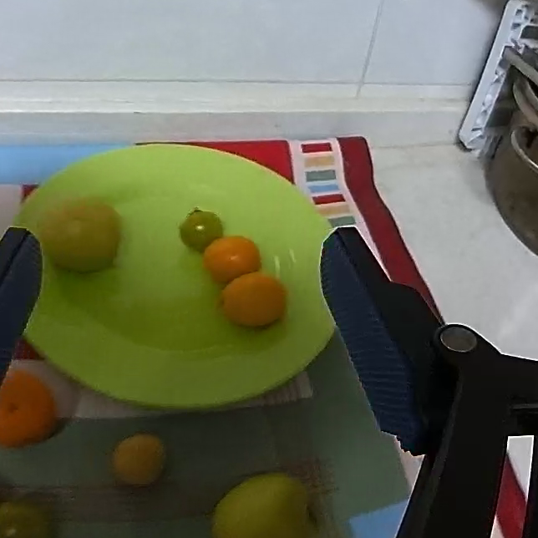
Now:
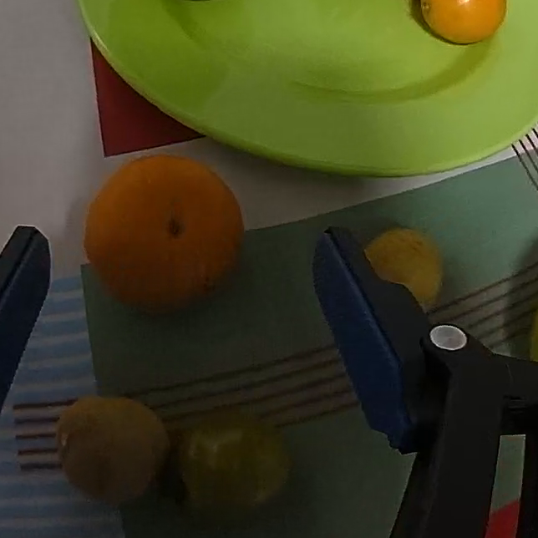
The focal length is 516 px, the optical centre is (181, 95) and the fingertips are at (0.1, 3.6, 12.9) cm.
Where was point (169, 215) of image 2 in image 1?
[11, 401]
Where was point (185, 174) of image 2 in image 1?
[28, 381]
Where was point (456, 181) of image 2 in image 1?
[212, 414]
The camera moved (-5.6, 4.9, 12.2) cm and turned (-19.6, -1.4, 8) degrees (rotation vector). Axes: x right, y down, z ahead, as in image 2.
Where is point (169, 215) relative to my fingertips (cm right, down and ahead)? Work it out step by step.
Same point in image 1: (11, 401)
Lens distortion: too large to triangulate
Depth by eye ≈ 12.1 cm
Right of the camera = (x - centre x) * depth / focal length = (169 - 181) * 12.1 / 516 = -0.3 cm
Down from the camera = (y - centre y) * depth / focal length = (215 - 95) * 12.1 / 516 = 2.8 cm
From the fingertips = (right, down, depth) - fingertips = (-0.3, 2.8, 12.1) - (0.1, 3.6, 12.9) = (-0.4, -0.8, -0.8) cm
If I closed now, would that point be between the fingertips? yes
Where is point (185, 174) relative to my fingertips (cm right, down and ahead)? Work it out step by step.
Same point in image 1: (28, 381)
Lens distortion: too large to triangulate
Depth by eye ≈ 12.9 cm
Right of the camera = (x - centre x) * depth / focal length = (185 - 181) * 12.9 / 516 = 0.1 cm
Down from the camera = (y - centre y) * depth / focal length = (174 - 95) * 12.9 / 516 = 2.0 cm
From the fingertips = (right, down, depth) - fingertips = (0.1, 2.0, 12.9) - (0.1, 3.6, 12.9) = (0.0, -1.6, 0.0) cm
If I closed now, would that point be between the fingertips? maybe
